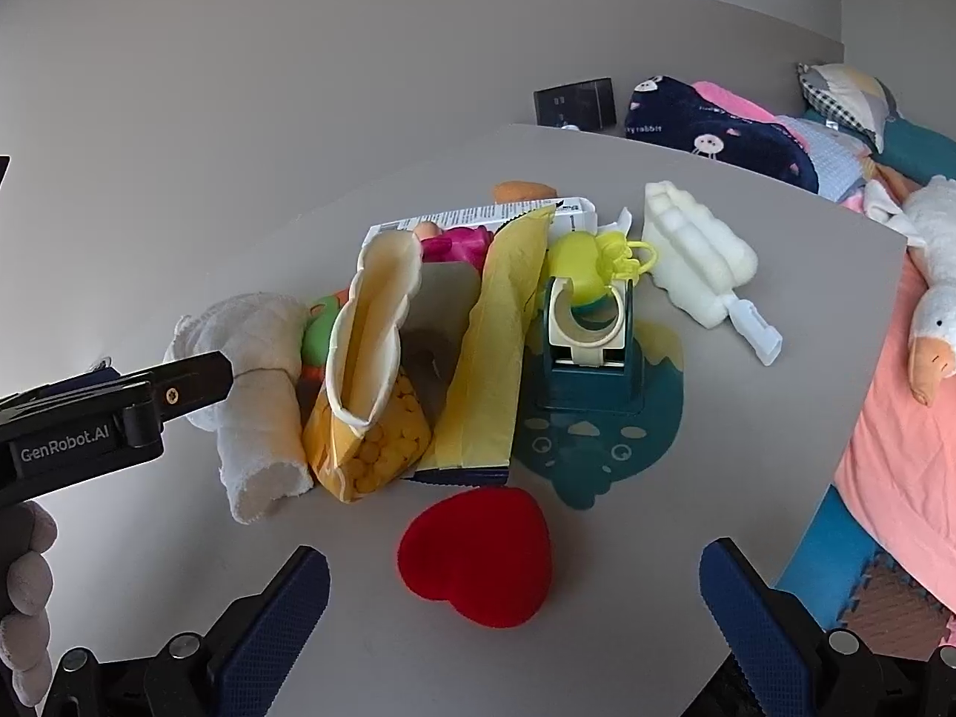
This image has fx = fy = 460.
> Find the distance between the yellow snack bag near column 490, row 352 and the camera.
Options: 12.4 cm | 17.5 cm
17.5 cm
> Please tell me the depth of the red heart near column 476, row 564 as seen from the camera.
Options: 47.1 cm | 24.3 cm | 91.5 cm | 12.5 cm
12.5 cm
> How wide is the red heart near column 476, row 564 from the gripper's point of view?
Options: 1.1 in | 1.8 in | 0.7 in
1.8 in
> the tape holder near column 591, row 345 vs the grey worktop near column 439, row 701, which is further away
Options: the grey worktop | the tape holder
the tape holder
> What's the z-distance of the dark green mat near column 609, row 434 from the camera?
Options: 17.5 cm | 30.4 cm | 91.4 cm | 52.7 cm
17.5 cm
